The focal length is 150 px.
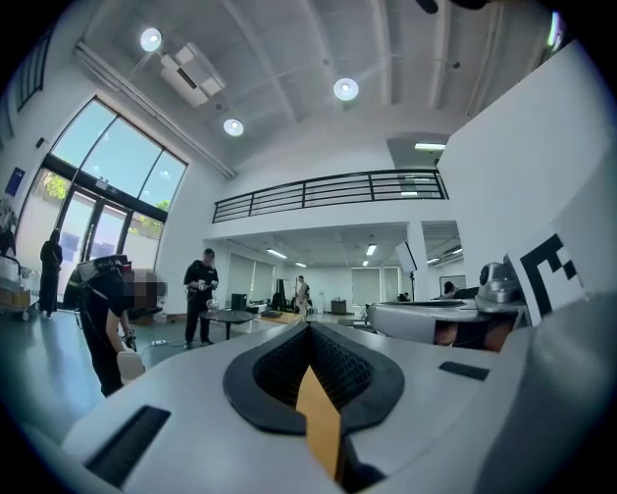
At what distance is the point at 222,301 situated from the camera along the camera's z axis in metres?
4.021

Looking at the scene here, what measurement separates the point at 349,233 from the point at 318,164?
178.9 cm

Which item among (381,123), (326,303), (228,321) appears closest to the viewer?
(228,321)

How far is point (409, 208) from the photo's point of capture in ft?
7.168

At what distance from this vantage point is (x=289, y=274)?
741.7 cm

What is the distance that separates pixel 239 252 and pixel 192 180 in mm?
2706

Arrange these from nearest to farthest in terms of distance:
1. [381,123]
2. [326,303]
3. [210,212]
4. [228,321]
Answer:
[228,321]
[381,123]
[210,212]
[326,303]

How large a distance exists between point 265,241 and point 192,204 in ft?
7.450

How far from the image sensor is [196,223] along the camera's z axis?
3.382m

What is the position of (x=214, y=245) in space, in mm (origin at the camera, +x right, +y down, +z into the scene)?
(-2747, -49, 3905)

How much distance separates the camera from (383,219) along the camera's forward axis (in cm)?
228.7

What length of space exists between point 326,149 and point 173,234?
422.7cm

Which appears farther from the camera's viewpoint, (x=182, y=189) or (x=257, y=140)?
(x=257, y=140)

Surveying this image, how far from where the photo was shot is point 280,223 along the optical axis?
2.892 m

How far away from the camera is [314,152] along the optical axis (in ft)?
10.903

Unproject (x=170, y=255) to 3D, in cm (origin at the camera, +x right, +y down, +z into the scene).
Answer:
(-322.6, 18.5, 271.4)

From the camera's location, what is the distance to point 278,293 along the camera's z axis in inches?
266.64

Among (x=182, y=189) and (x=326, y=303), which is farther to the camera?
(x=326, y=303)

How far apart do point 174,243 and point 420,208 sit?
203.39 inches

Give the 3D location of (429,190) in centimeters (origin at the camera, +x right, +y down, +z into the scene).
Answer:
(236.2, -111.6, 233.6)

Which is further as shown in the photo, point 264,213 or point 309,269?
point 309,269

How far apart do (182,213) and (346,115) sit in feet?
16.270

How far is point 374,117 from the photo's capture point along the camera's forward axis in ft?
9.406
